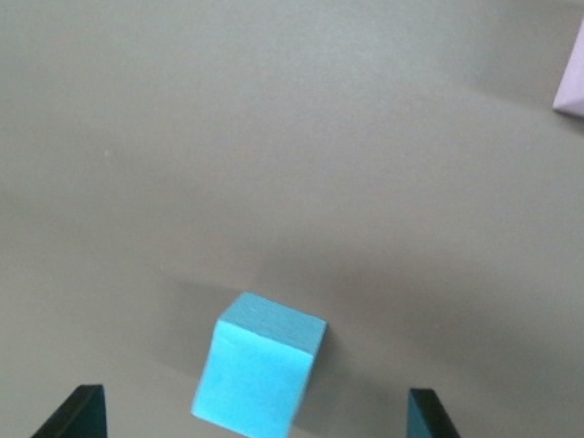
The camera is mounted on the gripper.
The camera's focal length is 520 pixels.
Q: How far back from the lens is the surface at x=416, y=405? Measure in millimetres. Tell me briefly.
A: The depth is 137 millimeters.
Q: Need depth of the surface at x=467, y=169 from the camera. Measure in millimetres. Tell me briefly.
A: Roughly 315 millimeters.
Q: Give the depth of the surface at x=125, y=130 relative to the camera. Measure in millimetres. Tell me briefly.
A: 352 millimeters or so.
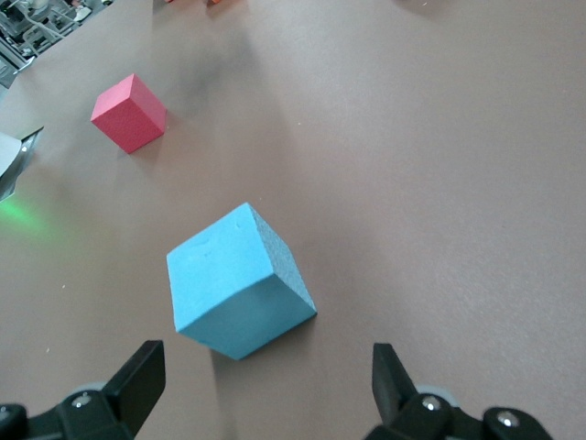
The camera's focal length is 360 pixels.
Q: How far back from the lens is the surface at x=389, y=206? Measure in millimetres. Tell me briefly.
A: The depth is 245 millimeters.
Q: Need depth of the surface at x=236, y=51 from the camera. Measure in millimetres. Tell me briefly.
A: Roughly 492 millimeters.
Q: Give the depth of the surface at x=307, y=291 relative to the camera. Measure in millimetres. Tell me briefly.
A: 235 millimeters or so.
